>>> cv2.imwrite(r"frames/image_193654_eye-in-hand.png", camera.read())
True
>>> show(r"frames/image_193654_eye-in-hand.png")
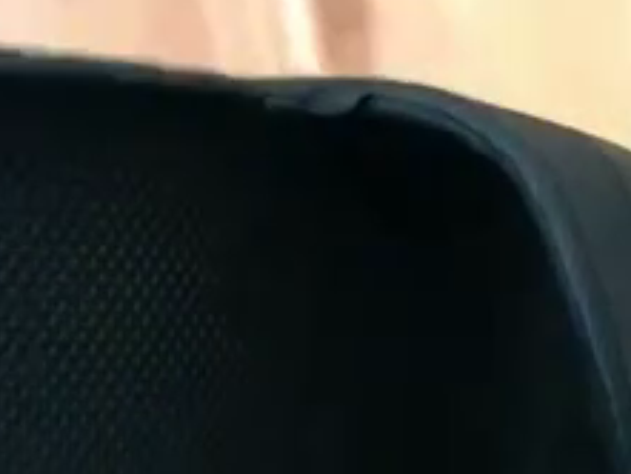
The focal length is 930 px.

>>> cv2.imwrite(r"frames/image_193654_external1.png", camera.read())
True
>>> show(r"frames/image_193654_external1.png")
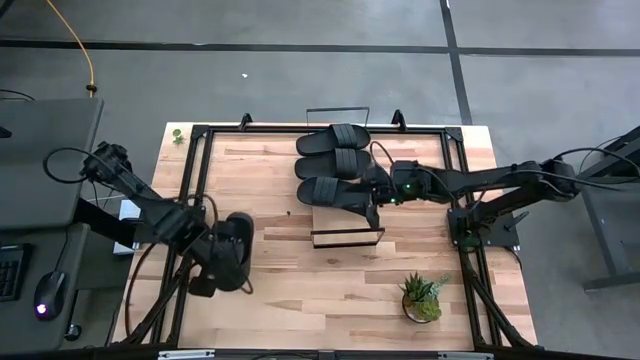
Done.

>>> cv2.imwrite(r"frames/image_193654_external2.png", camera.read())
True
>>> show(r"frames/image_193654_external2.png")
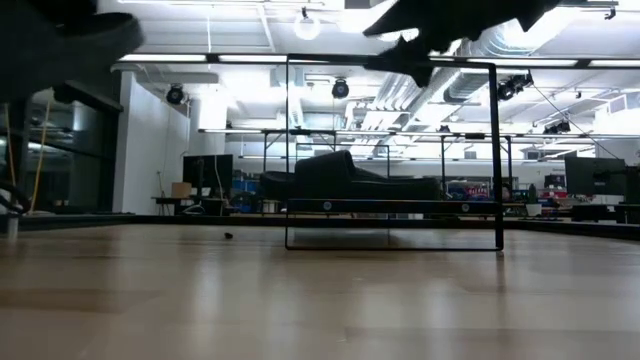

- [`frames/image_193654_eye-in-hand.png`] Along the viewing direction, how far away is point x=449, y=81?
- 27.7 cm
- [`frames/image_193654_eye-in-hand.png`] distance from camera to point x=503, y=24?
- 27.5 cm
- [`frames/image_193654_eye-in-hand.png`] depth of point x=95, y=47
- 28.4 cm
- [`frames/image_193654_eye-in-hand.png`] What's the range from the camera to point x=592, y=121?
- 27.3 cm
